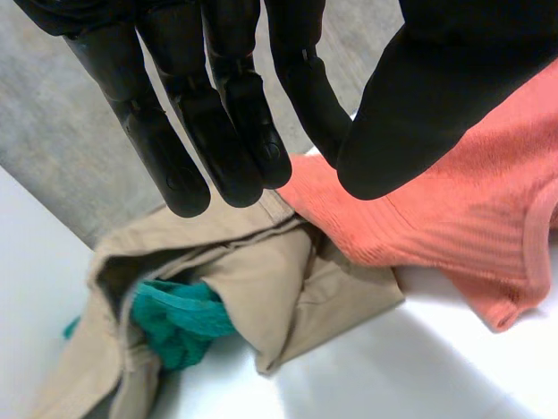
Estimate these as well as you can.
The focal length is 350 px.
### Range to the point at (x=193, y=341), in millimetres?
295 mm

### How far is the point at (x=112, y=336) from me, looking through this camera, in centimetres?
24.5 cm

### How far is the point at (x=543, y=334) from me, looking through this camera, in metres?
0.150 m

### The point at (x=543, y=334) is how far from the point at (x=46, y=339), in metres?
0.444 m

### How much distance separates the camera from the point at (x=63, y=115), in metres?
0.557 m

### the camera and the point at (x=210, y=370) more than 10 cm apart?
yes

